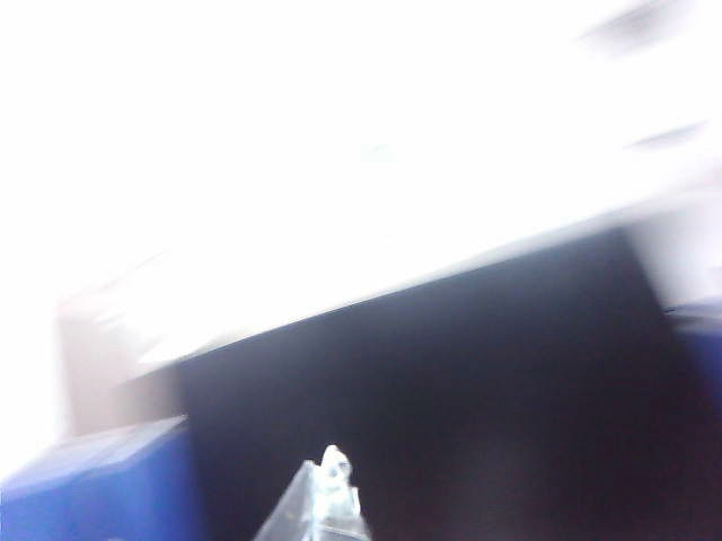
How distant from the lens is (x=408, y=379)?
0.593 meters

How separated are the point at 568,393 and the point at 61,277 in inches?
42.37

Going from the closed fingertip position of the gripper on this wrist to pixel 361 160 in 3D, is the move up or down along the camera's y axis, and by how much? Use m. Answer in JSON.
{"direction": "up", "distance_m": 0.250}

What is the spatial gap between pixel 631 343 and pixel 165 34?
1002 mm

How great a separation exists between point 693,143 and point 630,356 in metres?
0.533

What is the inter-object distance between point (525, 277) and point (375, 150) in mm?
527

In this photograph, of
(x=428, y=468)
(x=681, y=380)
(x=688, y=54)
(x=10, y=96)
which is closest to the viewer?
(x=681, y=380)

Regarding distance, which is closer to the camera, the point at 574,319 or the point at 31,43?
the point at 574,319

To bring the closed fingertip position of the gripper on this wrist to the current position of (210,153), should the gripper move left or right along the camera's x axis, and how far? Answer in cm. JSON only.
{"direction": "left", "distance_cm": 31.7}

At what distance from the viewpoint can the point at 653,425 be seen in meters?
0.492

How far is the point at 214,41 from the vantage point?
1022 millimetres

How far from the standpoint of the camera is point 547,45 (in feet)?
3.067

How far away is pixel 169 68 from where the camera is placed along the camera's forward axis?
41.07 inches

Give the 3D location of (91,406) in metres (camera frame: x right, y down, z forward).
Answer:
(-0.589, 0.294, 1.102)

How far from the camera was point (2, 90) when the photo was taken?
3.400 feet

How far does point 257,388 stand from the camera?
0.669 m

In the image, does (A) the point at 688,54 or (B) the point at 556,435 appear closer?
(B) the point at 556,435

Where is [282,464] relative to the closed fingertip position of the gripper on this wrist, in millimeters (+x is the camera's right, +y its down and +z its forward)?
(-97, 207, 545)

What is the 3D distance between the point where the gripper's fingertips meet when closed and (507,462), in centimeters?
49.7

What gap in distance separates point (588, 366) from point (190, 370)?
510 millimetres

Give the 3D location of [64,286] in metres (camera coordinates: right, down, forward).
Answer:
(-0.667, 0.040, 1.136)

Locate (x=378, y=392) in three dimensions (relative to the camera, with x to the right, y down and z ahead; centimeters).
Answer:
(1.3, 14.6, 60.5)

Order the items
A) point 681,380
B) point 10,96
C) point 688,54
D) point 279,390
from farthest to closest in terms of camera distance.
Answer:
1. point 10,96
2. point 688,54
3. point 279,390
4. point 681,380

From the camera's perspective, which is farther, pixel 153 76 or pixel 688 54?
pixel 153 76

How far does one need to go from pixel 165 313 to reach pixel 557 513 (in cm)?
84.9

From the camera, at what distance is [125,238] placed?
43.68 inches

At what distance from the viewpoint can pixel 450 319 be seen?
0.585 metres
